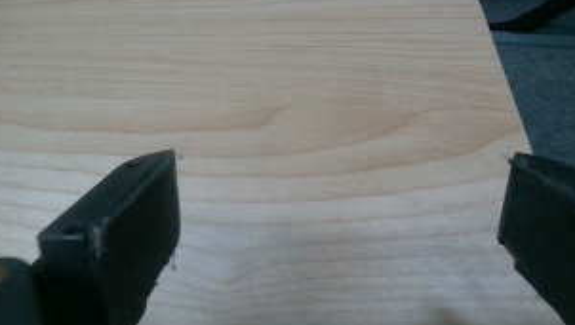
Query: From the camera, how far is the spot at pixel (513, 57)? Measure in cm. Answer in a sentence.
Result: The camera is separated from the spot at pixel (513, 57) by 118.8 centimetres.
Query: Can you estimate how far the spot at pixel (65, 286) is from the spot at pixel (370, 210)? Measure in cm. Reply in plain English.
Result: Straight-line distance, the spot at pixel (370, 210) to the spot at pixel (65, 286): 9.4 centimetres.
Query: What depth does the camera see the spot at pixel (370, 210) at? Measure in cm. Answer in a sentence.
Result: The range from the camera to the spot at pixel (370, 210) is 13.6 centimetres.
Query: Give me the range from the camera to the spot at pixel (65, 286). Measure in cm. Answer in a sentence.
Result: Looking through the camera, the spot at pixel (65, 286) is about 6.5 centimetres away.
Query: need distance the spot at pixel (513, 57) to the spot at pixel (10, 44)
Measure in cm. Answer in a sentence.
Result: The distance of the spot at pixel (513, 57) from the spot at pixel (10, 44) is about 128.9 centimetres.
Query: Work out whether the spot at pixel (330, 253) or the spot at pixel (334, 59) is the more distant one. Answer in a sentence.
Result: Of the spot at pixel (330, 253) and the spot at pixel (334, 59), the one with the larger depth is the spot at pixel (334, 59).
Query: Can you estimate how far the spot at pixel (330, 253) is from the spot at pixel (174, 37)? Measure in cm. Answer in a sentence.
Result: distance from the spot at pixel (174, 37) to the spot at pixel (330, 253) is roughly 13.9 centimetres
